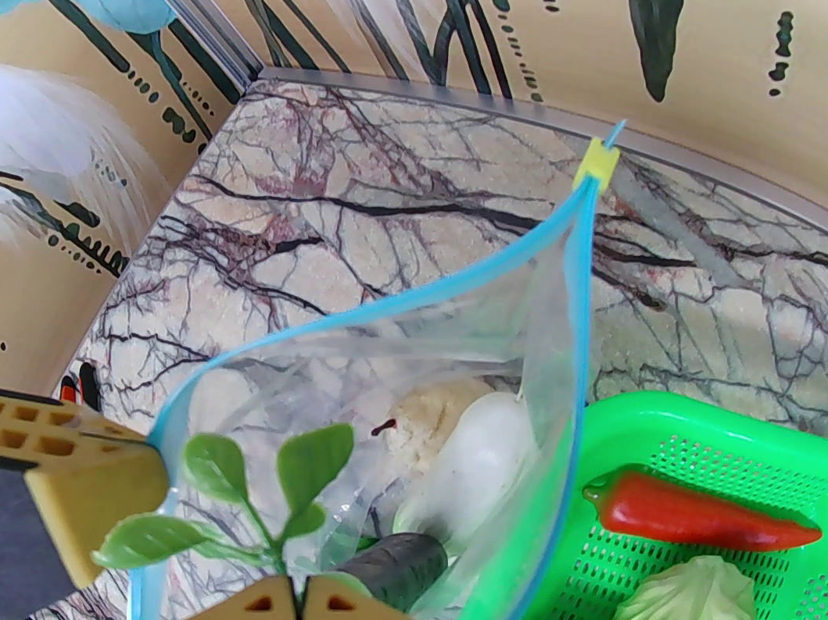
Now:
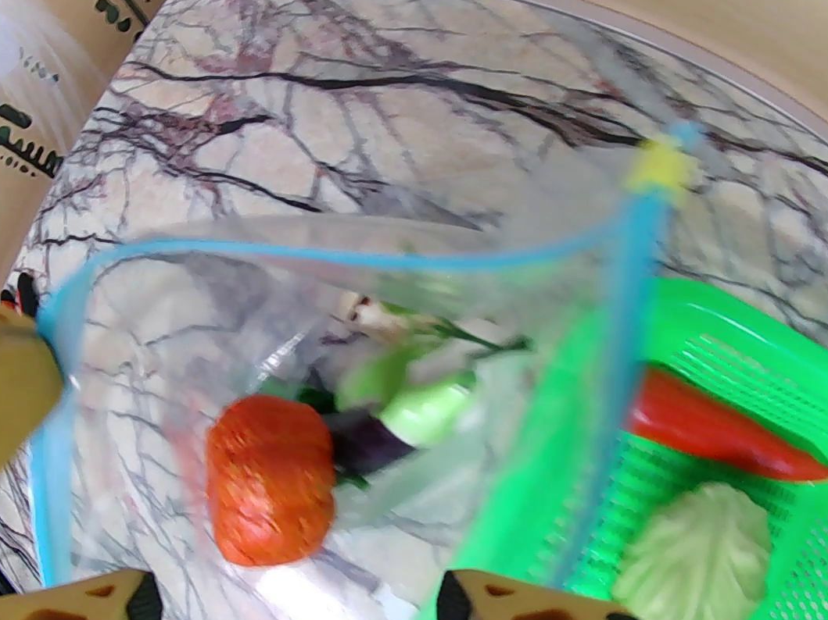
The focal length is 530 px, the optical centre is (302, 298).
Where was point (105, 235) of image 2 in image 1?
[167, 337]
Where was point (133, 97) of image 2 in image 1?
[197, 209]
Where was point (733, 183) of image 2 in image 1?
[737, 290]
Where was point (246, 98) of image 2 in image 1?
[301, 220]
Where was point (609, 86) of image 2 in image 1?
[626, 207]
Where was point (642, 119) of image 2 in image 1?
[655, 237]
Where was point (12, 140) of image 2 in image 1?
[81, 237]
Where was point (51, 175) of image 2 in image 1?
[116, 274]
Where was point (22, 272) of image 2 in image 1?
[84, 361]
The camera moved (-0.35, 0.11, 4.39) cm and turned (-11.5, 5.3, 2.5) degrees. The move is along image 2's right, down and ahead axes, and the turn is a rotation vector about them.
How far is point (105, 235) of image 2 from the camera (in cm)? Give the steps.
In image 1: (167, 337)
Lens distortion: too large to triangulate
Depth by eye ≈ 45.2 cm
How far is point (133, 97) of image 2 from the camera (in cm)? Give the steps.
In image 1: (197, 209)
Lens distortion: too large to triangulate
Depth by eye ≈ 48.4 cm
